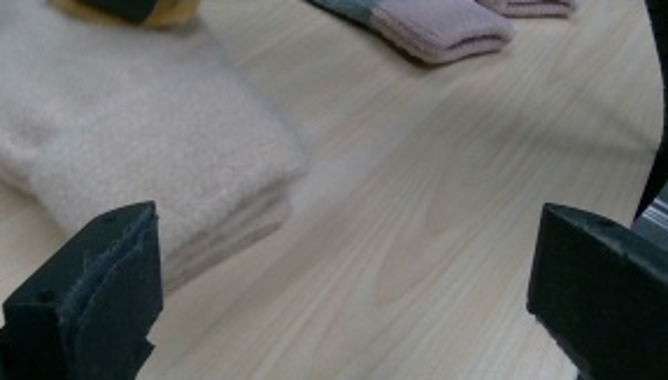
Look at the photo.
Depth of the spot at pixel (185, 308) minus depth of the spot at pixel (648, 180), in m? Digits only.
-0.102

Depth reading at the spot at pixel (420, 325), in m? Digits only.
0.178

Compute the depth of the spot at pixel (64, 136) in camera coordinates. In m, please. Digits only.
0.149

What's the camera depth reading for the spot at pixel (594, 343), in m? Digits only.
0.082

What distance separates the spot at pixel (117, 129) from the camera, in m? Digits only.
0.153

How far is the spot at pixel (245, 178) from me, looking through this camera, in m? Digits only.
0.164

